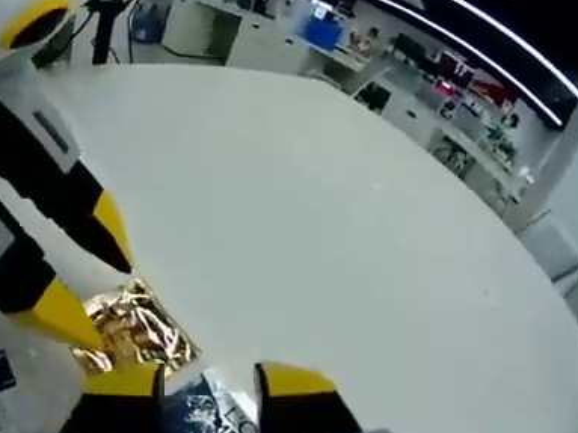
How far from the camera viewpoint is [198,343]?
172mm

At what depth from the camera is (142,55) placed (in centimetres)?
273.6

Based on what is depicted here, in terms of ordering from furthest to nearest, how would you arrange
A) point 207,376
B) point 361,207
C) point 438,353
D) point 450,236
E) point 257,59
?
1. point 257,59
2. point 450,236
3. point 361,207
4. point 438,353
5. point 207,376

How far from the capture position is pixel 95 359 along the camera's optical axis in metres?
0.133

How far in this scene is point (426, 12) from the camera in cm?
403.5

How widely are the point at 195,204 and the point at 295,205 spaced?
11.0cm

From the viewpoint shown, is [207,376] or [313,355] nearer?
[207,376]

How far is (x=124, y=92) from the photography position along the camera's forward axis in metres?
0.379

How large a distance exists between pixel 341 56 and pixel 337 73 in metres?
0.157

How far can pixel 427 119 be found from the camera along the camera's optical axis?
2000mm

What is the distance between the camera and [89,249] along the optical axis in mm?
145

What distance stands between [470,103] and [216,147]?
15.751ft

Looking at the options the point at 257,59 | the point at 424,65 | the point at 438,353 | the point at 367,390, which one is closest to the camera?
the point at 367,390

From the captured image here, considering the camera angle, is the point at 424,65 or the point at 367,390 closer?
the point at 367,390

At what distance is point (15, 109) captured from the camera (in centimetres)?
9.2

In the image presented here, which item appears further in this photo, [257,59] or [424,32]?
[424,32]

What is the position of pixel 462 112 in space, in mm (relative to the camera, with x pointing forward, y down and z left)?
(3962, -1468, -2618)

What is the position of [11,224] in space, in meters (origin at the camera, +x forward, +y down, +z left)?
(0.083, 0.002, 0.100)

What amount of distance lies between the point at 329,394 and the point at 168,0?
413.6 cm

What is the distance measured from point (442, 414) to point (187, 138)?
0.387m

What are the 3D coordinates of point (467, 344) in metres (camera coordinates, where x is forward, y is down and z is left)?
(0.293, 0.135, -0.207)

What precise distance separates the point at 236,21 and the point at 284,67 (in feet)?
4.094

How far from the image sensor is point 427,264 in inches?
14.79
